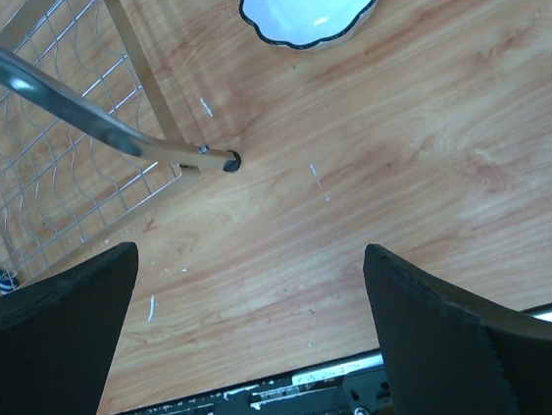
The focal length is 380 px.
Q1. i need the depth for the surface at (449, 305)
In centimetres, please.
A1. 8.7 cm

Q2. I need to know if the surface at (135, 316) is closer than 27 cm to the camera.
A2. no

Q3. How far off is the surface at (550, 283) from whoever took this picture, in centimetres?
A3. 30.2 cm

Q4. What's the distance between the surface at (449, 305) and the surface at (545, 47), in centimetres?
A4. 30.9 cm

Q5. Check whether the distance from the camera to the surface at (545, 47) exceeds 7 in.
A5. yes

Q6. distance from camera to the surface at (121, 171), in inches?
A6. 18.7 in

